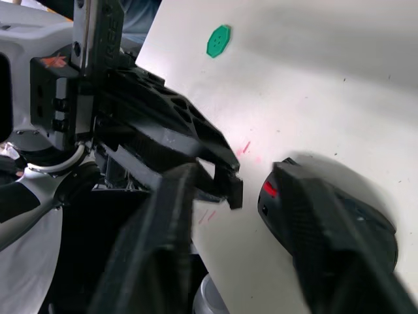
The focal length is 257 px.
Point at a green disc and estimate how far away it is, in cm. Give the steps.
Pixel: (217, 40)
Edge pixels: (209, 56), (227, 25)
Span in the image = sqrt((227 - 209)^2 + (56 - 25)^2) = 36 px
Real span: about 4.7 cm
Distance = focal length * real span / span in the image = 257 * 4.7 / 36 = 33.6 cm
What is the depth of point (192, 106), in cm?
11.6
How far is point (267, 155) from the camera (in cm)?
24.9
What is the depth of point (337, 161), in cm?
19.4
